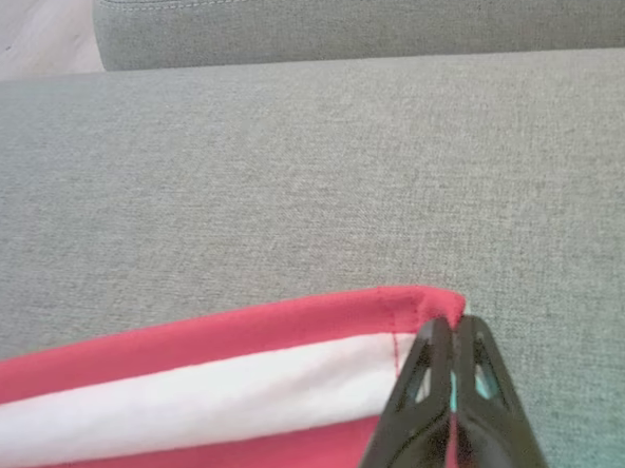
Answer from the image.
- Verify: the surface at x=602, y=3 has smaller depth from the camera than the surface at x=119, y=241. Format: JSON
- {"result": false}
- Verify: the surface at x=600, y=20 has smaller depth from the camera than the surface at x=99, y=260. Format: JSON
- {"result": false}
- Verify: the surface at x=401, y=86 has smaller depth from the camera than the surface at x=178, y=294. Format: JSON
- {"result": false}
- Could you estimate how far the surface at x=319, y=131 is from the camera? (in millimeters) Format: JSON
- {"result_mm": 218}
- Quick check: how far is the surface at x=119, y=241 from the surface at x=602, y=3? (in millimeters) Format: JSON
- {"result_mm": 305}
